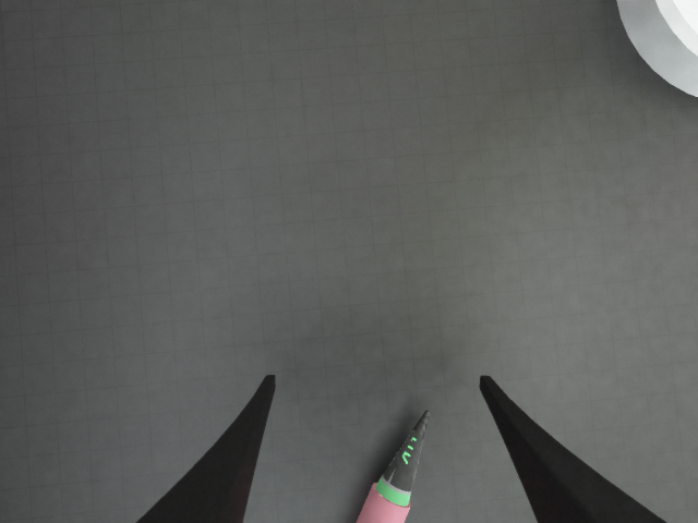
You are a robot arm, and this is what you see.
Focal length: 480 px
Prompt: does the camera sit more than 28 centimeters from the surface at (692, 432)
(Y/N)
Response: N

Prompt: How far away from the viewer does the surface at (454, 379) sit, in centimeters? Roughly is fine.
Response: It's about 17 centimeters away.

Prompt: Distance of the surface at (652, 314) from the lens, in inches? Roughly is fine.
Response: Roughly 7 inches.

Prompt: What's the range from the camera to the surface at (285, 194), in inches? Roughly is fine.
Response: The depth is 7 inches.

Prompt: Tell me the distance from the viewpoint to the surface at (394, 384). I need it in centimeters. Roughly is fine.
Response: Approximately 17 centimeters.

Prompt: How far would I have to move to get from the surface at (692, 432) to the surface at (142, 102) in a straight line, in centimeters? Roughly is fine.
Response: Approximately 23 centimeters.

